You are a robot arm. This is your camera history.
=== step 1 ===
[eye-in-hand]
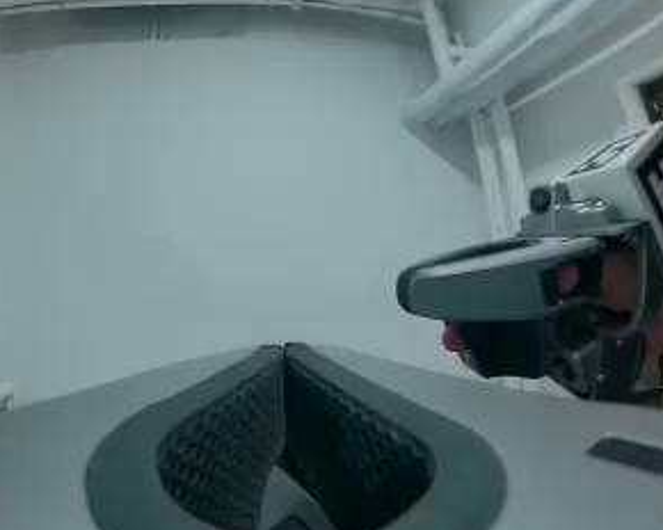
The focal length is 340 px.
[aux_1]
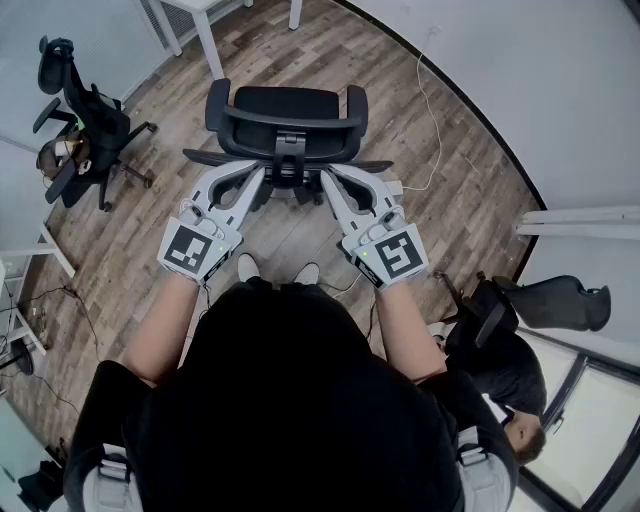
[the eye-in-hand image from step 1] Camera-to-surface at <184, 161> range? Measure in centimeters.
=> 176cm
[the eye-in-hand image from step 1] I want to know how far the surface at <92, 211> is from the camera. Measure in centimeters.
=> 159cm
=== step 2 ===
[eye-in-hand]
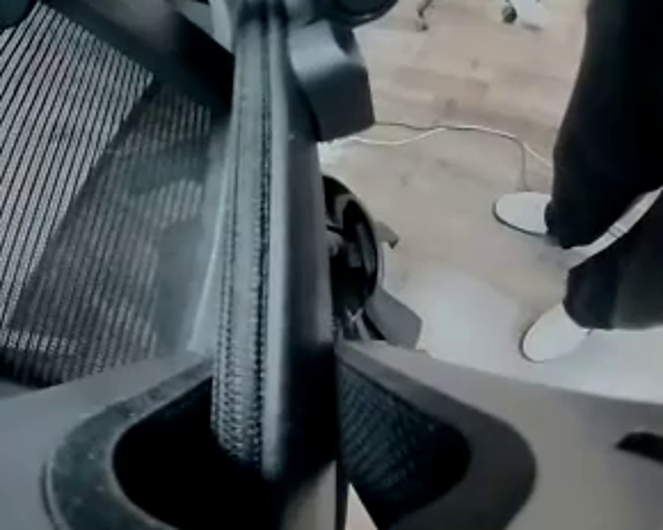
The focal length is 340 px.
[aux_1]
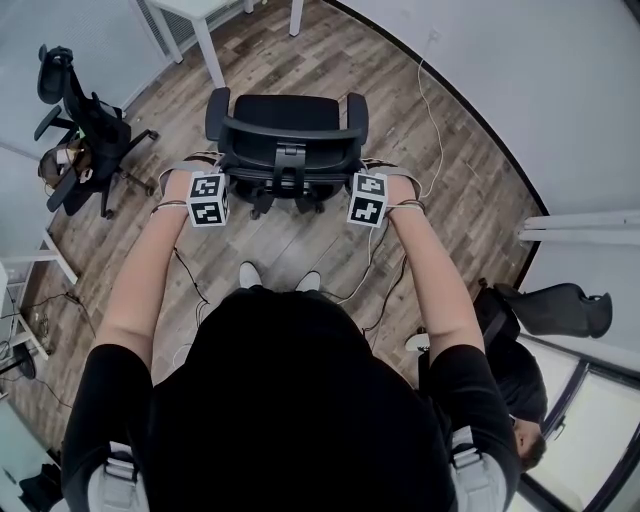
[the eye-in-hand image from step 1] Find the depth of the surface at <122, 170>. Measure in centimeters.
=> 164cm
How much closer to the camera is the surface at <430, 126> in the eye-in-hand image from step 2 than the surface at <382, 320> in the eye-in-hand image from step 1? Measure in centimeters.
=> 94cm
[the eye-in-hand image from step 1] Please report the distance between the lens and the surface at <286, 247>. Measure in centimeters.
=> 197cm
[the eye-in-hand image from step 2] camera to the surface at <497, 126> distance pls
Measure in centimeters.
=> 116cm
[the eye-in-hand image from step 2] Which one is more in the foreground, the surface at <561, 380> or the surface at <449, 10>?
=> the surface at <561, 380>
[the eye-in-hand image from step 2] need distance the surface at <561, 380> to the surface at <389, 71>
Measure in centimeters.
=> 131cm
